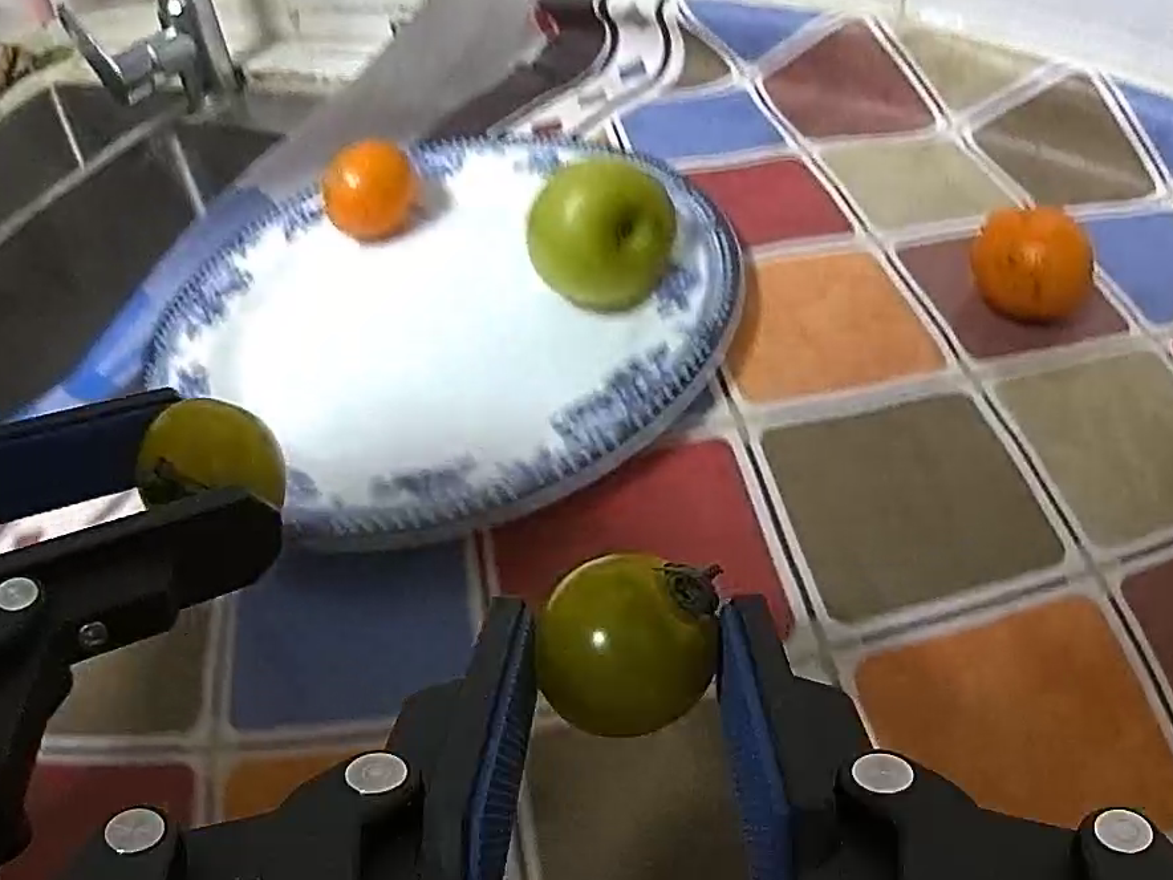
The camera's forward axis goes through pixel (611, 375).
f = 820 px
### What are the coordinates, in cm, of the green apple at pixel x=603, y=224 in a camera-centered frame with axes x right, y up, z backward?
(-0.7, 5.3, -25.0)

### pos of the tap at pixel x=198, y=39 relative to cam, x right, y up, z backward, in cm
(-32.2, 27.0, -51.4)

